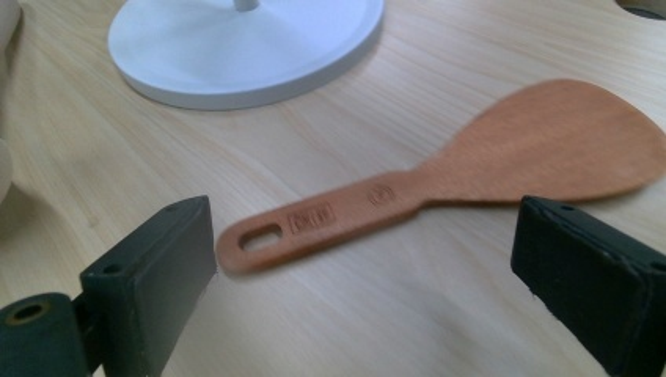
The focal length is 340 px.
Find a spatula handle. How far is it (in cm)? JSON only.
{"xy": [314, 223], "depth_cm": 14.9}
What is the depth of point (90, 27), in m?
0.277
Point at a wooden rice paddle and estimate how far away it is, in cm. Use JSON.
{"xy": [563, 145], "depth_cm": 16.7}
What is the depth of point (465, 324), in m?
0.130
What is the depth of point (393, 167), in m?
0.174
